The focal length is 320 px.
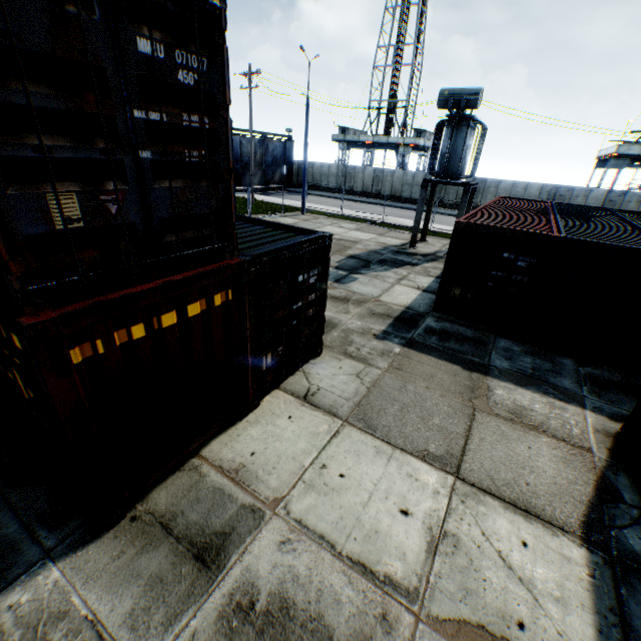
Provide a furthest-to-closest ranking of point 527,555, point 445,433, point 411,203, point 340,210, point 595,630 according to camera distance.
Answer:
point 411,203, point 340,210, point 445,433, point 527,555, point 595,630

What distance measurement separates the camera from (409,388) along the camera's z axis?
23.4 ft

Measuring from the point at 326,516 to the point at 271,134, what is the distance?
41.7 m

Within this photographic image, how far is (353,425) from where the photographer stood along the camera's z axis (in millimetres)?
6031

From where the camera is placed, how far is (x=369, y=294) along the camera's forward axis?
38.6ft

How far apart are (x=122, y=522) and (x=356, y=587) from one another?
10.2ft

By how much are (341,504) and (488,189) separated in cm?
3606

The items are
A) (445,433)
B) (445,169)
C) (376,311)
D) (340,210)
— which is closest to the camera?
(445,433)

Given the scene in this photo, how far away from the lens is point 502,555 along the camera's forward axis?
419 cm

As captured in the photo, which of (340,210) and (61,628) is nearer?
(61,628)

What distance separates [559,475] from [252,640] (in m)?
5.17

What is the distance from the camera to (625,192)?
27.3 metres

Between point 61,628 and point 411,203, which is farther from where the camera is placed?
point 411,203

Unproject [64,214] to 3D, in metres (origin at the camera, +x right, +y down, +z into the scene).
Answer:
(-2.32, -0.96, 2.90)

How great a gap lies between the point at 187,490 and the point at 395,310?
797 cm

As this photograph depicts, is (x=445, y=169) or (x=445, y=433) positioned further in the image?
(x=445, y=169)

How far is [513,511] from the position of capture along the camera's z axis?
4738mm

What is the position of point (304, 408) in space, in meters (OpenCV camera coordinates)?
(-0.31, 1.73, 6.34)

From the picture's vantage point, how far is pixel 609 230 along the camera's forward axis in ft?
34.2

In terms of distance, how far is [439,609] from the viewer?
364 centimetres

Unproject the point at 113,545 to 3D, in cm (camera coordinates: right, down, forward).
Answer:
(-257, 279, 398)

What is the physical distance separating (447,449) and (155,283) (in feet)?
17.5

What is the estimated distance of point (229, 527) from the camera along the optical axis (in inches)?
168
